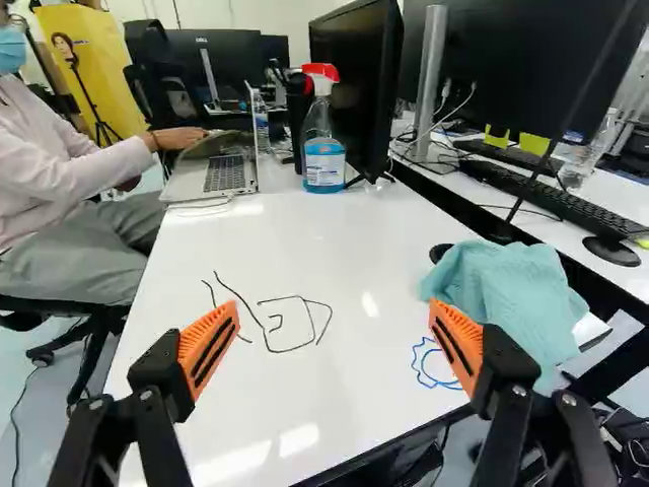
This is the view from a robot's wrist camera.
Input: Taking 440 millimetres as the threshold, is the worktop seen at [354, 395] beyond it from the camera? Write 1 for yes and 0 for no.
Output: 0
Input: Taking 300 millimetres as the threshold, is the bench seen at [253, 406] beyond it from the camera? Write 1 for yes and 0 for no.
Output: 0
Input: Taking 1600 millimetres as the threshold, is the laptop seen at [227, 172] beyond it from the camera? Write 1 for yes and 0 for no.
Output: 0
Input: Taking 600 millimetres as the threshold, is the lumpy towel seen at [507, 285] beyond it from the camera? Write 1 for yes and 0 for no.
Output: 0
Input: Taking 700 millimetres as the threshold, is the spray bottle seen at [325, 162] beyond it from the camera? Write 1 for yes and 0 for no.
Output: 0
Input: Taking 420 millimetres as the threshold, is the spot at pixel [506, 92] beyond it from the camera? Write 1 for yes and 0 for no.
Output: 1
